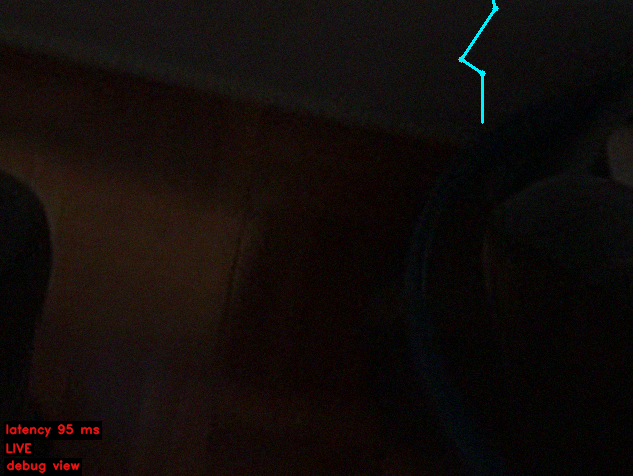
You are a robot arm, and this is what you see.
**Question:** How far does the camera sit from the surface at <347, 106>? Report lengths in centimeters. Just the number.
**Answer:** 68.4

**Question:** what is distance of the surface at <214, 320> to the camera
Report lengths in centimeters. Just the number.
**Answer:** 66.6

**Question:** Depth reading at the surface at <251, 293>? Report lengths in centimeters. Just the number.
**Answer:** 67.4

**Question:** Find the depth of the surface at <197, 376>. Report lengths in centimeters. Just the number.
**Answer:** 66.1

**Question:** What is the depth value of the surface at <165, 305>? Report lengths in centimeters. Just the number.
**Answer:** 65.6

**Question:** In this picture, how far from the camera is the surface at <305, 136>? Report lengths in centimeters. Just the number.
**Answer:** 69.1

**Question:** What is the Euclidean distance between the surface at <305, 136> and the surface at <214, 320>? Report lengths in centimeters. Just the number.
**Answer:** 14.0

